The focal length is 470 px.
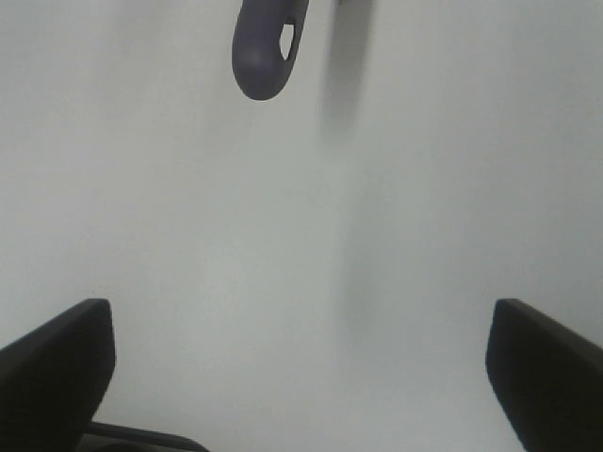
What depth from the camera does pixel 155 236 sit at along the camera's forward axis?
0.354 m

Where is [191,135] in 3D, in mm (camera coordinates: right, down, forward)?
(-85, -58, 364)

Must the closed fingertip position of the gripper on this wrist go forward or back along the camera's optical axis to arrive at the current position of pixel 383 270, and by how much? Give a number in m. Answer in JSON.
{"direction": "forward", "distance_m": 0.216}

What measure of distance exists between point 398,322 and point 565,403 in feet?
0.798

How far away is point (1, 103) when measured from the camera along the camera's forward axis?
0.381m

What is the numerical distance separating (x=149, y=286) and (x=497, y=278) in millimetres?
249

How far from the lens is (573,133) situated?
0.341 meters

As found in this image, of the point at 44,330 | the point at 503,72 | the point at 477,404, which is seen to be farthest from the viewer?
the point at 503,72

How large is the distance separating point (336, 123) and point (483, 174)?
0.113 metres

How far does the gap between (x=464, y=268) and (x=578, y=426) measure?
25.3 centimetres

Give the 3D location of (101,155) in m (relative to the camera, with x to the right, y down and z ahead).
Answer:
(-0.155, -0.042, 0.367)

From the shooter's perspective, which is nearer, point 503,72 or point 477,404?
point 477,404

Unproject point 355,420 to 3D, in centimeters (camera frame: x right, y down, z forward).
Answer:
(3.7, 14.3, 32.3)

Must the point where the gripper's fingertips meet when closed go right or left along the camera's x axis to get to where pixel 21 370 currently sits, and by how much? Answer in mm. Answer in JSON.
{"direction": "left", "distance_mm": 49}

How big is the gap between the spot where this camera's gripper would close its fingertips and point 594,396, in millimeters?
63

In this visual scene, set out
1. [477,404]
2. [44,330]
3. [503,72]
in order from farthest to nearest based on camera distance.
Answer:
[503,72]
[477,404]
[44,330]

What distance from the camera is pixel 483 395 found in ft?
1.046

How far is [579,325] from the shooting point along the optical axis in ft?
1.053

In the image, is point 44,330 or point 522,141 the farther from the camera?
point 522,141

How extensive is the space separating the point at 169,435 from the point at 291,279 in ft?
0.451

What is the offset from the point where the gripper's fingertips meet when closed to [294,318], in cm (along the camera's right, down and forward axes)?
(-0.5, 4.7, 21.6)

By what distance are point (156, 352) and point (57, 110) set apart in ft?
0.672

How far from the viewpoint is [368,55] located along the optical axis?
14.30 inches

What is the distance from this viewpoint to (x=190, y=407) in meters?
0.333

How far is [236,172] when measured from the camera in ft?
1.170

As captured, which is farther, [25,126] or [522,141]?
[25,126]

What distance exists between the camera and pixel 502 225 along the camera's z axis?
1.100 ft
